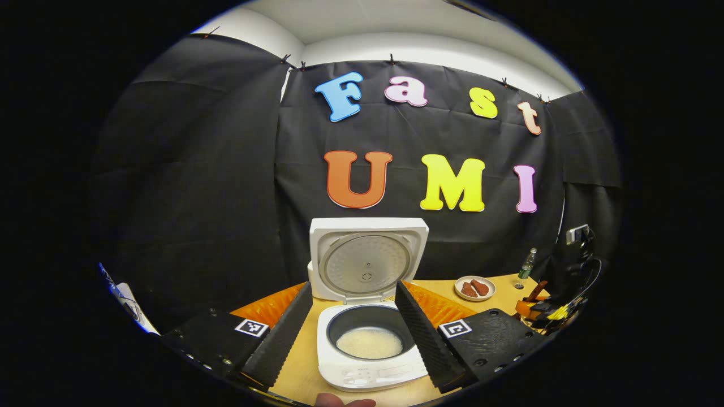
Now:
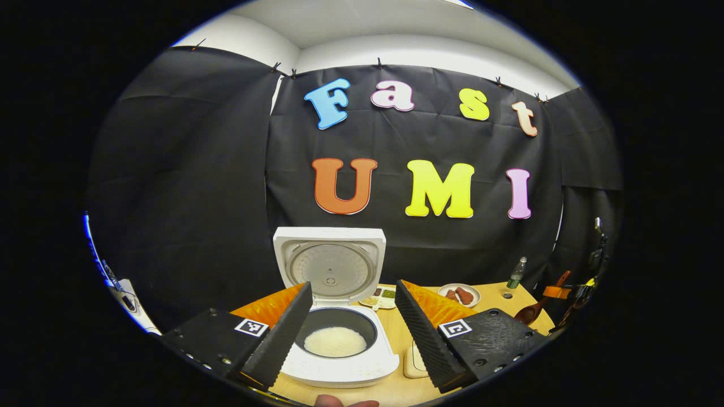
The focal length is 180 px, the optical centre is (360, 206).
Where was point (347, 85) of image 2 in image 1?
[360, 78]
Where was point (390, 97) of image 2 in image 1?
[404, 92]
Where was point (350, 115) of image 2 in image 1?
[364, 108]
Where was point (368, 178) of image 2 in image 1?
[383, 172]
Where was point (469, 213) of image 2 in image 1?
[481, 207]
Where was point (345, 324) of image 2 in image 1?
[380, 324]
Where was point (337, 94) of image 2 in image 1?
[350, 87]
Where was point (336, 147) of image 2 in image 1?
[349, 139]
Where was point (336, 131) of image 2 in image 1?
[349, 124]
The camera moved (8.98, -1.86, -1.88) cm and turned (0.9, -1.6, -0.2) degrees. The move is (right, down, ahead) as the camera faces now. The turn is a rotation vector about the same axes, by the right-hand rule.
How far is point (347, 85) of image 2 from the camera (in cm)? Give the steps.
Same point in image 1: (360, 78)
Lens distortion: too large to triangulate
Estimated depth ≈ 76.5 cm
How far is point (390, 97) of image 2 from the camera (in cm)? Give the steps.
Same point in image 1: (404, 92)
Lens distortion: too large to triangulate
Estimated depth ≈ 75.0 cm
